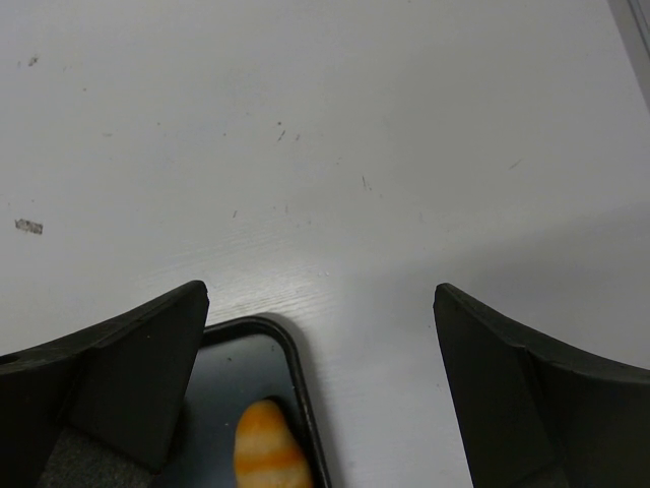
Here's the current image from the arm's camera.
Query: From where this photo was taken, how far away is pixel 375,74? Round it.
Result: It's roughly 14 in from the lens.
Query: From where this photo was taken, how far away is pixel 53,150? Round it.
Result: It's roughly 15 in from the lens.
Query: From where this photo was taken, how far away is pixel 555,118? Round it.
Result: It's roughly 13 in from the lens.
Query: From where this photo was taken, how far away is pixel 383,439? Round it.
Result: It's roughly 12 in from the lens.
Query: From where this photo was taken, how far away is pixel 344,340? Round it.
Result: It's roughly 13 in from the lens.
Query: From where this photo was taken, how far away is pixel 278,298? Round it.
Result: It's roughly 13 in from the lens.
